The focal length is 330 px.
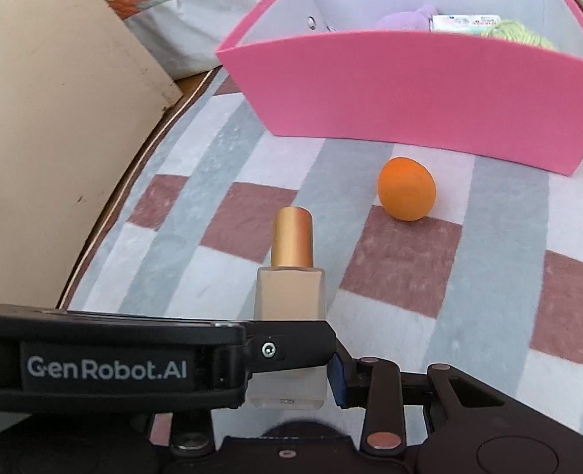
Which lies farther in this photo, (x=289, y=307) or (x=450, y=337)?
(x=450, y=337)

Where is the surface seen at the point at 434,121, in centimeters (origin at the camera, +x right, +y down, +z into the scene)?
(10.4, -8.7, 21.2)

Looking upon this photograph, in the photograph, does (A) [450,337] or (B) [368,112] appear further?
(B) [368,112]

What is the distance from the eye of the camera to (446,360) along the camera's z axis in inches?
6.47

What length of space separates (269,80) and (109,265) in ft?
0.82

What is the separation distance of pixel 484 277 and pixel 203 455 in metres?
0.19

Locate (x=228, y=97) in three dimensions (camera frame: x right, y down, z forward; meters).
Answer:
(-0.078, -0.178, 0.383)

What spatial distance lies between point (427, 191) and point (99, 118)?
0.39 m

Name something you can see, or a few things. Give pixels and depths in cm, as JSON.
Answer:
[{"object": "pink box", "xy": [422, 92], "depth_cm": 19.3}, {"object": "bottle", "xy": [290, 301], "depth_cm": 13.4}, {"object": "rug", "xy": [422, 250], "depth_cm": 20.2}, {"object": "orange sponge", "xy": [407, 195], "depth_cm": 19.3}]

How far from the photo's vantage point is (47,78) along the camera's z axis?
26.8cm

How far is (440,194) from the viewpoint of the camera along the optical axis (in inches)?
8.53

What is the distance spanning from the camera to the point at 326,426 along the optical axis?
17.0cm

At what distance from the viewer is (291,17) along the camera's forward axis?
0.984ft

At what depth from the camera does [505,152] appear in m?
0.20

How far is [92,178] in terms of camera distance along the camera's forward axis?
35.6 cm

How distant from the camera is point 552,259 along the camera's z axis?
164mm

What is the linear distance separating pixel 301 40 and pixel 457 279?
7.27 inches

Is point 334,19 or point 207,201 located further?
point 334,19
